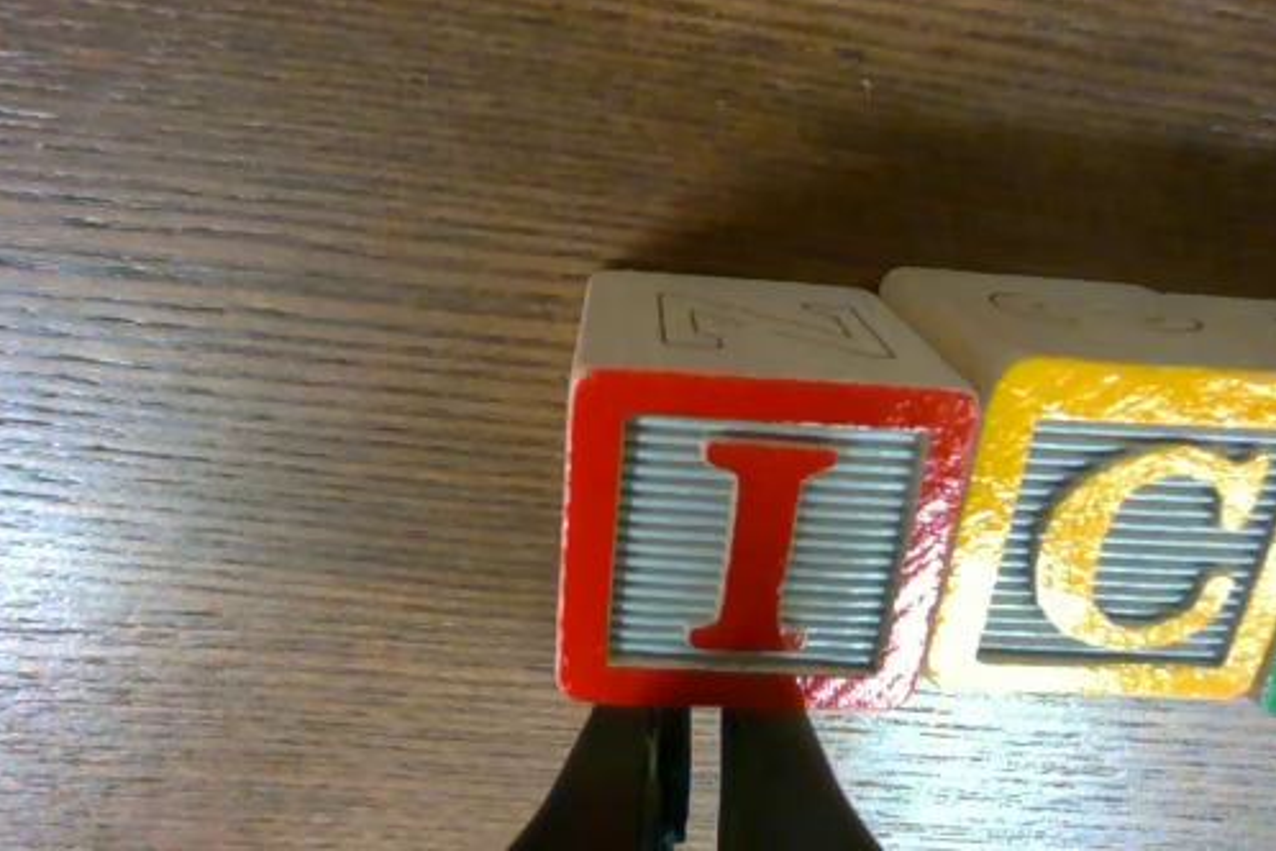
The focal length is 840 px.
The width across the block at pixel (x=772, y=419) works out to 2.9 centimeters.
Looking through the camera, the block at pixel (x=772, y=419) is about 5.9 centimeters away.
